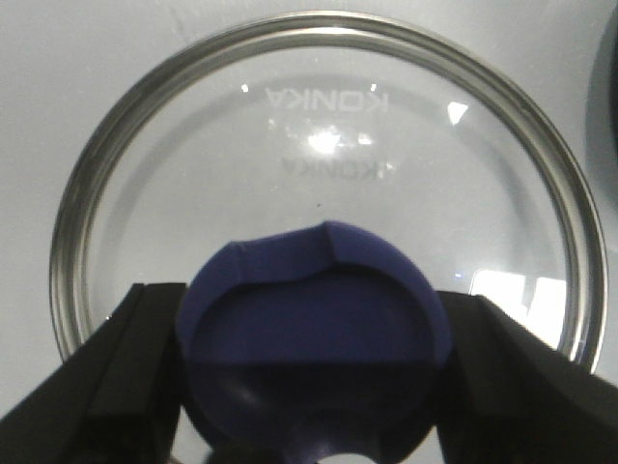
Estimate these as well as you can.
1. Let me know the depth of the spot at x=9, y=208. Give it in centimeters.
It's 17.0 centimeters away.
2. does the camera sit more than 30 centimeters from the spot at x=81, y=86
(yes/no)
No
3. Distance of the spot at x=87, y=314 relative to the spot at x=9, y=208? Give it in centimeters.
approx 4.8 centimeters
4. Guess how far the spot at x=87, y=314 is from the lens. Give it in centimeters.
Depth: 16.2 centimeters.
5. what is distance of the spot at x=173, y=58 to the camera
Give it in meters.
The depth is 0.156 meters.
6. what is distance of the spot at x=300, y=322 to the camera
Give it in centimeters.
Its depth is about 8.9 centimeters.
